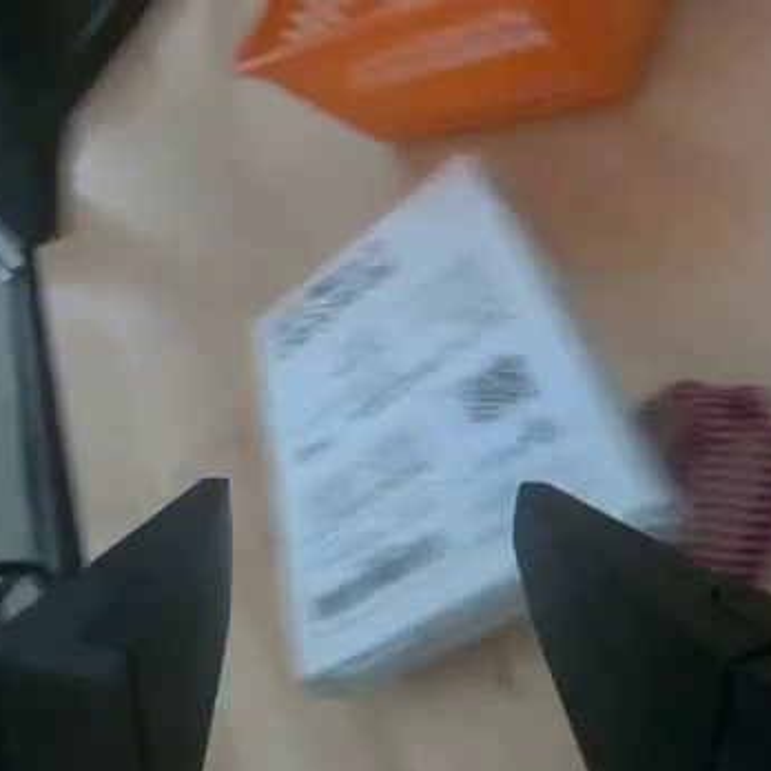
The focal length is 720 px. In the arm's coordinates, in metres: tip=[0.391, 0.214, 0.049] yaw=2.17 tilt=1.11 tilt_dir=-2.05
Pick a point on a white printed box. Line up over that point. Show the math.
White printed box: at (439, 397)
Spot straight below the gripper: (577, 593)
Gap right in the picture: about -0.014 m
Gap up in the picture: about 0.042 m
Picture right, in the arm's axes = (cos(yaw), sin(yaw)) = (cos(2.17), sin(2.17)) = (-0.564, 0.826)
Picture up, in the arm's axes = (-sin(yaw), cos(yaw)) = (-0.826, -0.564)
Move = gap right * picture right + gap up * picture up = -0.014 * (-0.564, 0.826) + 0.042 * (-0.826, -0.564) = (-0.027, -0.035) m
New position = tip + move = (0.391, 0.214) + (-0.027, -0.035) = (0.364, 0.179) m
Length of the move = sqrt((-0.027)^2 + (-0.035)^2) = 0.044 m
Lined up before the move (within 0.02 m)? 0.044 >= 0.02, so no
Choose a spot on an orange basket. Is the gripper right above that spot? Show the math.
Orange basket: at (419, 67)
Spot straight below the gripper: (577, 593)
Gap right in the picture: about -0.001 m
Gap up in the picture: about 0.134 m
Picture right, in the arm's axes = (cos(yaw), sin(yaw)) = (cos(2.17), sin(2.17)) = (-0.564, 0.826)
Picture up, in the arm's axes = (-sin(yaw), cos(yaw)) = (-0.826, -0.564)
Move = gap right * picture right + gap up * picture up = -0.001 * (-0.564, 0.826) + 0.134 * (-0.826, -0.564) = (-0.110, -0.076) m
New position = tip + move = (0.391, 0.214) + (-0.110, -0.076) = (0.281, 0.138) m
Length of the move = sqrt((-0.110)^2 + (-0.076)^2) = 0.134 m
Lined up (within 0.02 m)? 0.134 >= 0.02, so no
